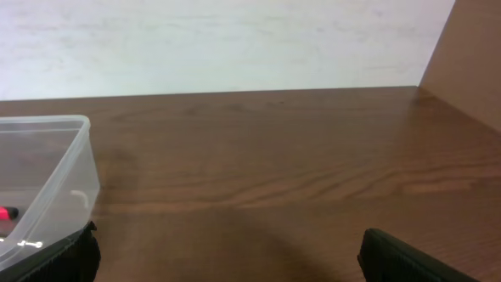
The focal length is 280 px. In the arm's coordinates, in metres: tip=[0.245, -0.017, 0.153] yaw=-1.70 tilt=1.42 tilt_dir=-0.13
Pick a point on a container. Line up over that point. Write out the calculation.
Container: at (26, 168)
Going straight down, the gripper lands: below the image
Gap right in the image ≈ -0.249 m
Gap up in the image ≈ 0.210 m
Image right, in the arm's axes = (cos(yaw), sin(yaw)) = (cos(-1.70), sin(-1.70)) = (-0.129, -0.992)
Image up, in the arm's axes = (-sin(yaw), cos(yaw)) = (0.992, -0.129)
Move = gap right * image right + gap up * image up = -0.249 * (-0.129, -0.992) + 0.210 * (0.992, -0.129) = (0.240, 0.220) m
Goal = tip + move = (0.245, -0.017) + (0.240, 0.220) = (0.485, 0.203) m
Distance to move = sqrt(0.240^2 + 0.220^2) = 0.326 m
Lined up before moving (within 0.02 m)? 0.326 >= 0.02, so no
